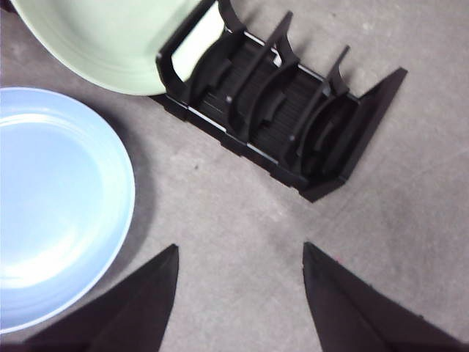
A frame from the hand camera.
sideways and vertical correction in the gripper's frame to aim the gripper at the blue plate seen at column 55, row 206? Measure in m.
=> left: 0.161, then down: 0.057
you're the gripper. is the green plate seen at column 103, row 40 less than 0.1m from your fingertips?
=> No.
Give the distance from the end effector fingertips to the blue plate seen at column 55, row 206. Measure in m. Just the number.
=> 0.230
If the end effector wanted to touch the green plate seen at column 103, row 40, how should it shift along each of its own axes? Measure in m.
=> left: 0.115, then up: 0.076, then forward: 0.198
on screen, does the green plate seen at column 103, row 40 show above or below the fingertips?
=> Above.
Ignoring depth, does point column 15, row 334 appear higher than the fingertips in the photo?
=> No.
